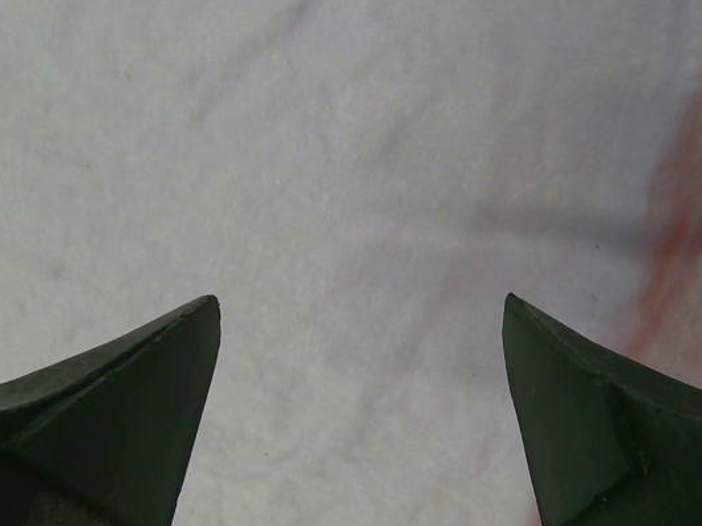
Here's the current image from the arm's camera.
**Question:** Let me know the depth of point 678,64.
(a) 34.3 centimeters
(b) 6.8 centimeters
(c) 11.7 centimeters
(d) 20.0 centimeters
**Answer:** (d) 20.0 centimeters

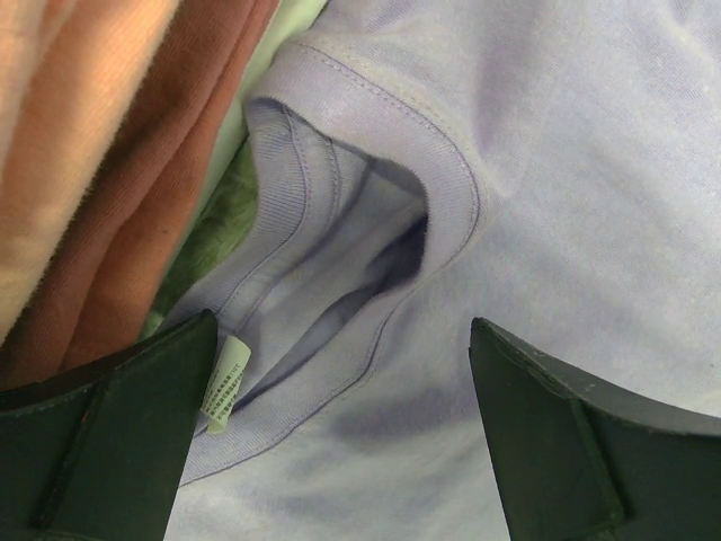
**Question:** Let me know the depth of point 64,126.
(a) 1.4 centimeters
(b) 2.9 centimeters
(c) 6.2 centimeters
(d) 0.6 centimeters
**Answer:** (c) 6.2 centimeters

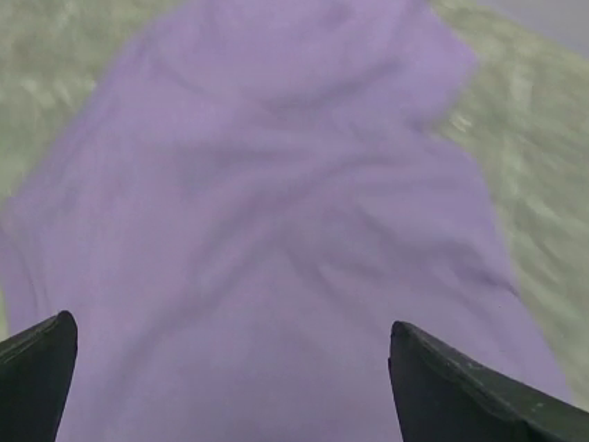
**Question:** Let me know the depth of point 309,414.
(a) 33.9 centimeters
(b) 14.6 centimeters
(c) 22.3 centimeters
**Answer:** (a) 33.9 centimeters

